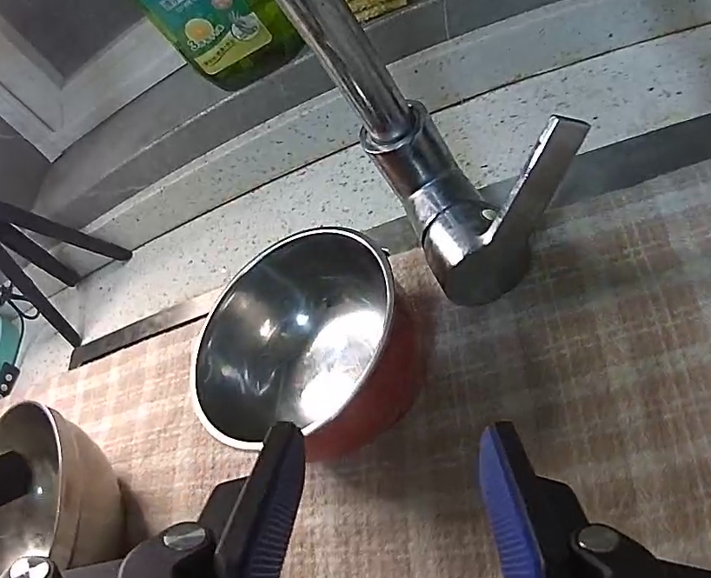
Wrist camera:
Input: The spot at (399, 25) and the spot at (236, 338): which is further from the camera?
Output: spot at (399, 25)
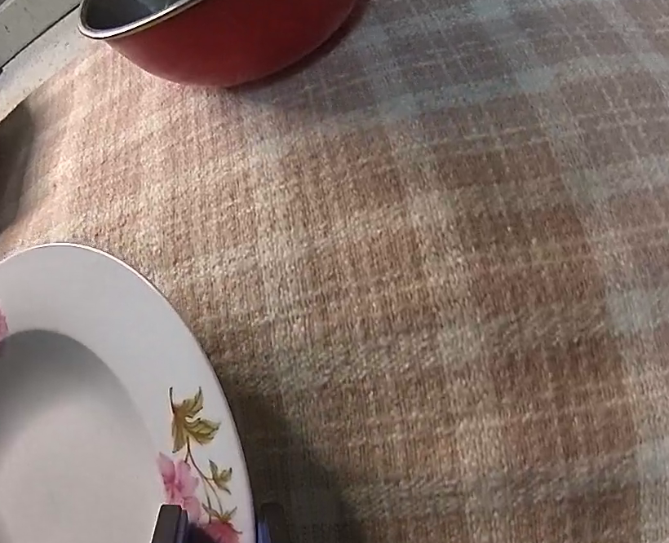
Input: The spot at (154, 373) and the spot at (322, 183): which is further from the camera?
Output: spot at (322, 183)
